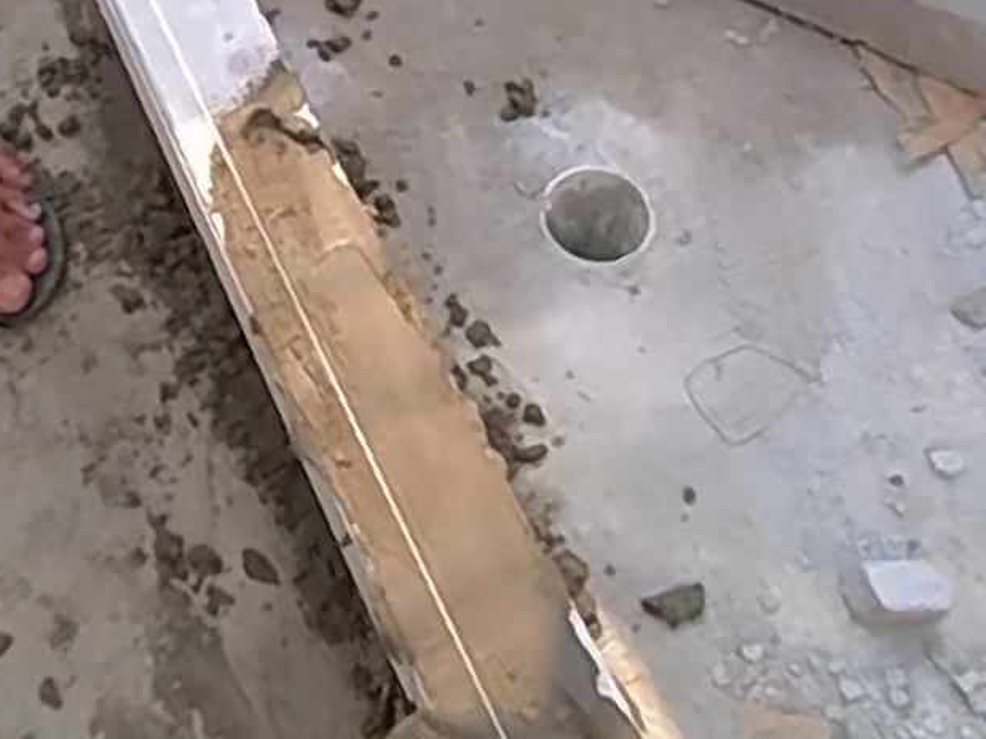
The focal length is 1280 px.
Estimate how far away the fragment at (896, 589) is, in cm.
74.1
